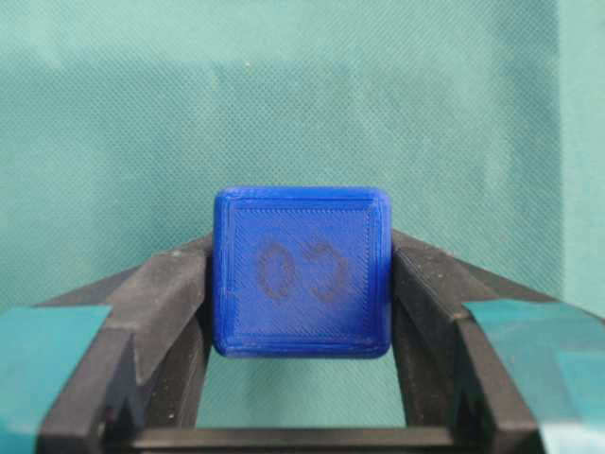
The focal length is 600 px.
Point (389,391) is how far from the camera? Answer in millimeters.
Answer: Around 187 mm.
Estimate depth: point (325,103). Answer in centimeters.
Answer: Around 19.4 cm.
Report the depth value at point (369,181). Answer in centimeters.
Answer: Around 19.3 cm.
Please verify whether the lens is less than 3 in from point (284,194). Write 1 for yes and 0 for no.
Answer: 0
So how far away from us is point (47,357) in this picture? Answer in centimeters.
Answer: Around 8.8 cm.
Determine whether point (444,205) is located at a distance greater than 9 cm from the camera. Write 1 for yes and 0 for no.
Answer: 1
